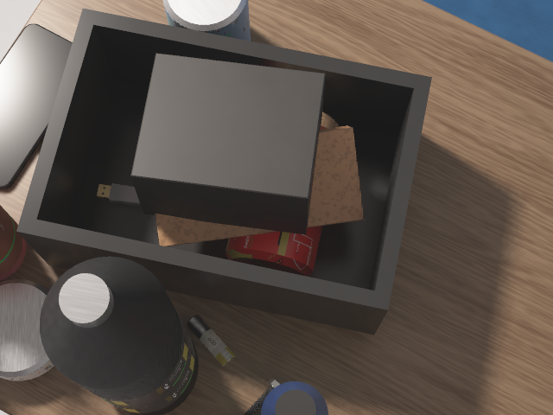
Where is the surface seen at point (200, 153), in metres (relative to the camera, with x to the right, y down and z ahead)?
(-0.058, -0.041, 0.779)

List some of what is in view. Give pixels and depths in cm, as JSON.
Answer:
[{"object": "battery", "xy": [210, 340], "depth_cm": 89.3}, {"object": "bottle", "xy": [119, 336], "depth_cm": 63.5}]

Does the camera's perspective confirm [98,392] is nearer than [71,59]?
Yes

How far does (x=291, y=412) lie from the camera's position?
744 millimetres

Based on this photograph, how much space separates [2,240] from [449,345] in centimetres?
39.8

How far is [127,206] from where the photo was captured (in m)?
0.939

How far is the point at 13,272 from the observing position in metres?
0.924

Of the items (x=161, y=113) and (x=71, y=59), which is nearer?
(x=161, y=113)

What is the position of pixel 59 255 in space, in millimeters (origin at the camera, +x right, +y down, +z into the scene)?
(-185, 41, 871)

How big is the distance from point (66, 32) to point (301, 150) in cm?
33.2

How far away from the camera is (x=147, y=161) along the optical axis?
30.60 inches

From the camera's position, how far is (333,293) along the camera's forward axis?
0.797 metres

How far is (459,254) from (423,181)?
7.5 cm

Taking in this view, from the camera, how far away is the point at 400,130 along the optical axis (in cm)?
93.3

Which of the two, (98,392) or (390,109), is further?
(390,109)

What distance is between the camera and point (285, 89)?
0.799 meters

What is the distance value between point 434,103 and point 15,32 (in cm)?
117.9

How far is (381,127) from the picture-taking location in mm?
943
